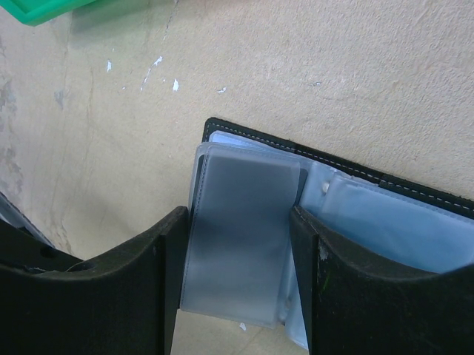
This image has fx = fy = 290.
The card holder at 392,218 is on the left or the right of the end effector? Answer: right
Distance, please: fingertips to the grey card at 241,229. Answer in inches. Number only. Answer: 0.4
